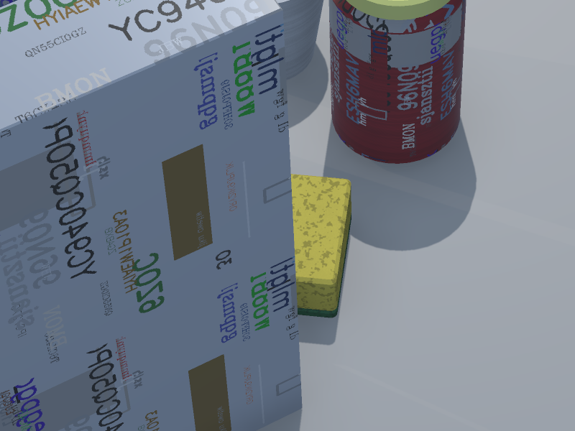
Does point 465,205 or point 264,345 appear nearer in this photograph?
point 264,345

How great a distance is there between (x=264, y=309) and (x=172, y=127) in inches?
6.74

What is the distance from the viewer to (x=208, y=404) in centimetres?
111.5

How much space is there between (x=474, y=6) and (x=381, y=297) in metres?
0.219

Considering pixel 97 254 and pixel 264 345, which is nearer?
pixel 97 254

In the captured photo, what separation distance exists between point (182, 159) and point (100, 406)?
16.9cm

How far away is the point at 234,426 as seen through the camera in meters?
1.145

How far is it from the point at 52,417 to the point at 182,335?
73 millimetres

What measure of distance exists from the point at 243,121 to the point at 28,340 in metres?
0.144

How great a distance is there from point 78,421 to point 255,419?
0.396 feet

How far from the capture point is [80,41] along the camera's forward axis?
0.901 m

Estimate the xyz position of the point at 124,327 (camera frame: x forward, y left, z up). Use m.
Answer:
(1.024, 0.076, -0.052)

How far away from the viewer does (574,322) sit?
3.920 feet

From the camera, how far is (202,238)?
1003 millimetres

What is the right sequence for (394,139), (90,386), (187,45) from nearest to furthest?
(187,45) → (90,386) → (394,139)

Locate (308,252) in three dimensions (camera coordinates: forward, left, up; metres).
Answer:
(1.184, -0.011, -0.020)

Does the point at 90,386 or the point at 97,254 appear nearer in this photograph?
the point at 97,254

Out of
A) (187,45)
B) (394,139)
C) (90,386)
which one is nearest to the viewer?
(187,45)

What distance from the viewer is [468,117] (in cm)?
128.0

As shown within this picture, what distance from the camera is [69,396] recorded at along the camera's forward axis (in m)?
1.044

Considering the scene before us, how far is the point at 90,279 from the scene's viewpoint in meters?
0.982

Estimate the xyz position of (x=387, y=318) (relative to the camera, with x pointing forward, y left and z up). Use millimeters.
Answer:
(1200, -54, -56)

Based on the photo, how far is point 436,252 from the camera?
1.225 meters
